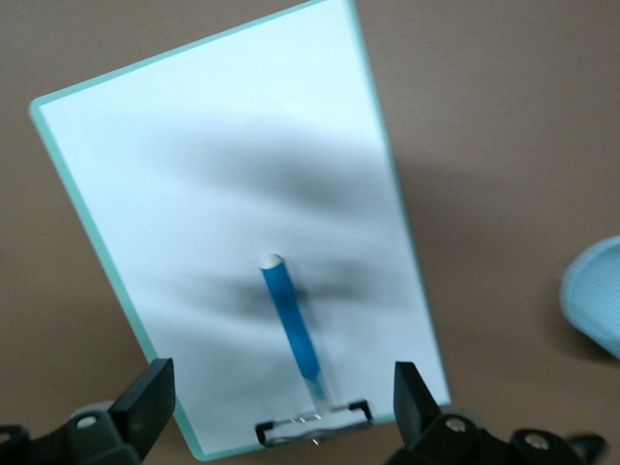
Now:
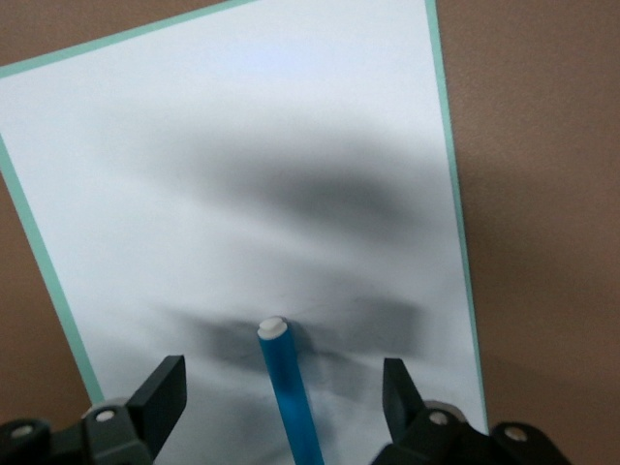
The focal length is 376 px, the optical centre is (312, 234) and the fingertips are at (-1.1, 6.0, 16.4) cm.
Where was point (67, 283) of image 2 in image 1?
[116, 255]
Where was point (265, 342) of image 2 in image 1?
[267, 271]
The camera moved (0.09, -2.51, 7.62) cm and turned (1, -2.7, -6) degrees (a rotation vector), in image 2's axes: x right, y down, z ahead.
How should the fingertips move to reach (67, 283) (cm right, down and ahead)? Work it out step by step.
Same point in image 1: (116, 255)
Lens distortion: small
With the camera's turn undone = (116, 255) rotated by (-1, 2.7, 6) degrees = (136, 242)
Parallax in x = 136 - 67 = 69 px
Pixels from centre = 136 - 312 = -176 px
Depth = (focal length × move right - pixels from centre × move ahead) / parallax = (376 × 0.09 - (-176) × 7.62) / 69 = (33.84 - (-1341.12)) / 69 = 1374.96 / 69 = 19.9 cm
Right of the camera = (x - centre x) × depth / focal length = (67 - 312) × 19.9 / 376 = -13.0 cm
Down from the camera = (y - centre y) × depth / focal length = (283 - 234) × 19.9 / 376 = 2.6 cm
From the fingertips = (right, down, depth) - fingertips = (-13.0, 2.6, 19.9) - (-1.1, 6.0, 16.4) = (-11.9, -3.4, 3.5) cm
If I closed now, would that point be between the fingertips? no
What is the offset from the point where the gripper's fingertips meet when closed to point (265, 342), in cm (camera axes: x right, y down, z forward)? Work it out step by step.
Same point in image 1: (267, 271)
Lens distortion: small
With the camera's turn undone = (267, 271) rotated by (-1, 2.7, 6) degrees = (281, 273)
Parallax in y = 273 - 342 = -69 px
Pixels from centre = 273 - 234 = 39 px
Depth = (focal length × move down - pixels from centre × move ahead) / parallax = (376 × (-2.51) - 39 × 7.62) / (-69) = (-943.76 - 297.18) / (-69) = -1240.94 / (-69) = 18.0 cm
Right of the camera = (x - centre x) × depth / focal length = (265 - 312) × 18.0 / 376 = -2.2 cm
Down from the camera = (y - centre y) × depth / focal length = (342 - 234) × 18.0 / 376 = 5.2 cm
From the fingertips = (right, down, depth) - fingertips = (-2.2, 5.2, 18.0) - (-1.1, 6.0, 16.4) = (-1.1, -0.8, 1.6) cm
If I closed now, would that point be between the fingertips? no
